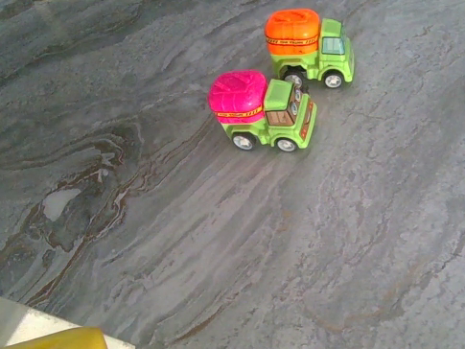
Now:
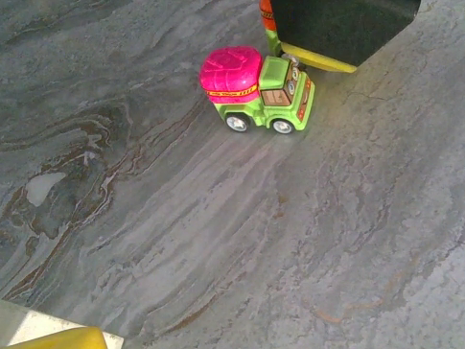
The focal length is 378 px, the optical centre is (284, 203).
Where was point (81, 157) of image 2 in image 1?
[96, 174]
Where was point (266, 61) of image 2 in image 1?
[270, 84]
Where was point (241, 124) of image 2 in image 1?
[247, 142]
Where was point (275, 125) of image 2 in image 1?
[279, 143]
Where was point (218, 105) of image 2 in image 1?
[225, 125]
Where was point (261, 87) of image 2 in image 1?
[266, 108]
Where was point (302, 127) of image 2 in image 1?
[305, 146]
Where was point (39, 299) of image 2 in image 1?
[55, 309]
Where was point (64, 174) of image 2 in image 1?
[79, 191]
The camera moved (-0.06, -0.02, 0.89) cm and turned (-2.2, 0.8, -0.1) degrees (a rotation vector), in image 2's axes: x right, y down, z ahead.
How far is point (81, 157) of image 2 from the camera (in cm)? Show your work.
Same point in image 1: (96, 174)
Lens distortion: small
Corrected for the turn = (96, 174) rotated by (2.2, -0.8, 0.1) degrees = (89, 159)
Parallax in x = 89 − 81 = 8 px, too small to triangulate
Depth ≈ 20.1 cm
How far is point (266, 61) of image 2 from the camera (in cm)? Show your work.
Same point in image 1: (270, 84)
Lens distortion: small
Corrected for the turn = (270, 84) rotated by (2.2, -0.8, 0.1) degrees = (265, 68)
Parallax in y = 68 − 61 = 7 px, too small to triangulate
Depth ≈ 17.1 cm
